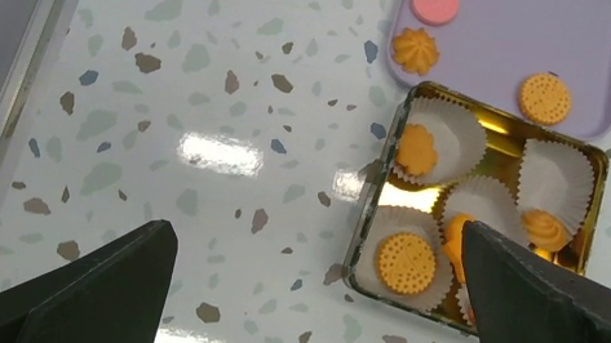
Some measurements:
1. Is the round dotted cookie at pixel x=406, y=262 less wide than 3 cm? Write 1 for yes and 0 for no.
0
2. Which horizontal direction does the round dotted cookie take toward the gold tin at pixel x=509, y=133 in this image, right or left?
right
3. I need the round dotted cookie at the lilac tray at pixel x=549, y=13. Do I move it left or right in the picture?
right
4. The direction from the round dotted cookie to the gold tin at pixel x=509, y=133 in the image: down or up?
up
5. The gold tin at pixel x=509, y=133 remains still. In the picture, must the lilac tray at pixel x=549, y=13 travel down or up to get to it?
down
